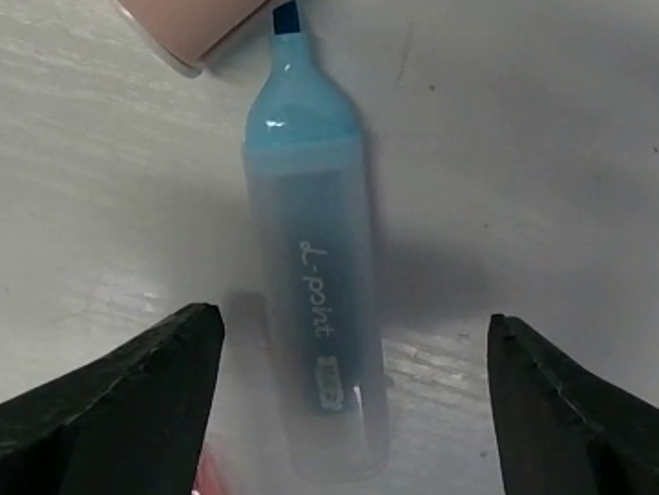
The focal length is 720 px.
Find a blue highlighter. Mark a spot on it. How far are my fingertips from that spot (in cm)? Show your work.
Where the fingertips would meet: pixel (348, 328), depth ≈ 14.9 cm
Blue highlighter: pixel (302, 136), depth ≈ 13.8 cm
Ahead = object depth − fingertip depth = 13.8 − 14.9 = -1.1 cm
Right of the fingertips ≈ -0.8 cm
Down from the fingertips ≈ -3.8 cm
Total distance = √(ahead² + right² + down²) = √((-1.1)² + (-0.8)² + (-3.8)²) = 4.0 cm
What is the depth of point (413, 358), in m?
0.167
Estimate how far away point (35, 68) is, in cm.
14.1
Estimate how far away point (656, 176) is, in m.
0.158
